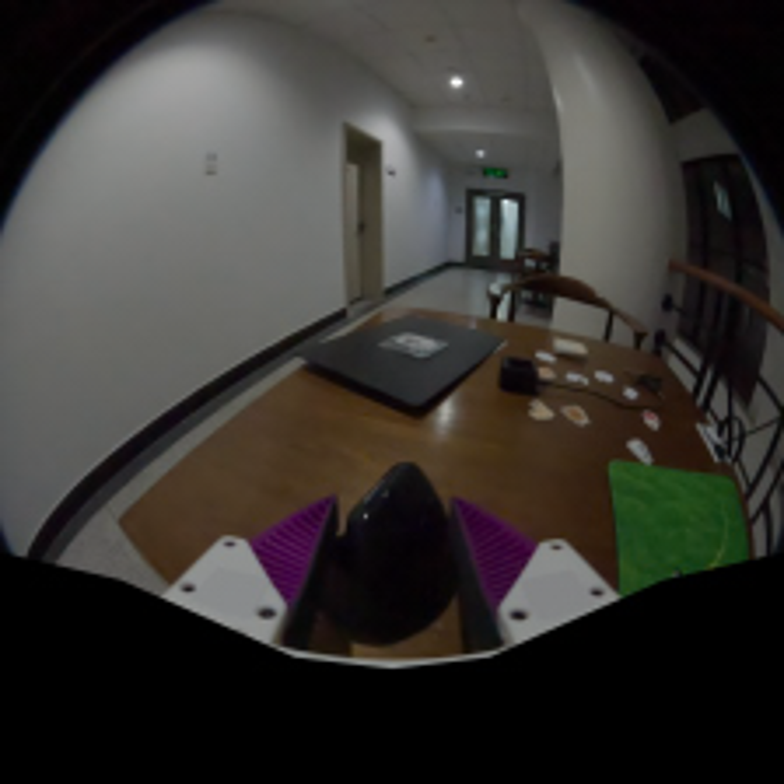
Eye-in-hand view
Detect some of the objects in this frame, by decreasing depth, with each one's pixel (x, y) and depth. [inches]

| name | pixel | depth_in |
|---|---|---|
| wooden chair | [568, 288] | 43.0 |
| black laptop | [407, 362] | 17.1 |
| black power adapter | [516, 372] | 14.8 |
| small paper sticker | [537, 407] | 13.8 |
| small paper sticker | [575, 414] | 13.2 |
| small paper sticker | [638, 446] | 10.7 |

